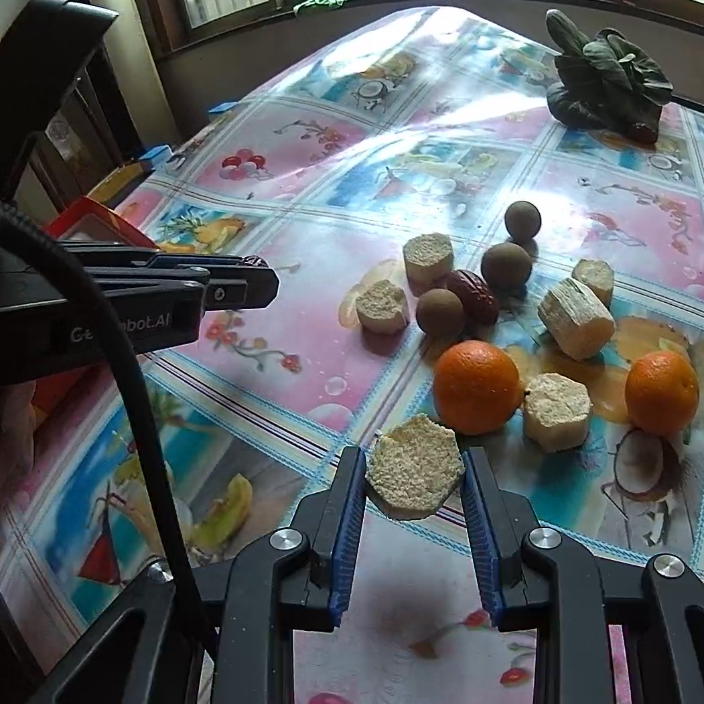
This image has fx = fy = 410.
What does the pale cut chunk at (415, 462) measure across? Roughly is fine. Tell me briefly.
About 1 inch, judging by the image.
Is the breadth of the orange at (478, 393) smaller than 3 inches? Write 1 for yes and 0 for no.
1
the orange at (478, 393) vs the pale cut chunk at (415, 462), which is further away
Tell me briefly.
Looks like the orange.
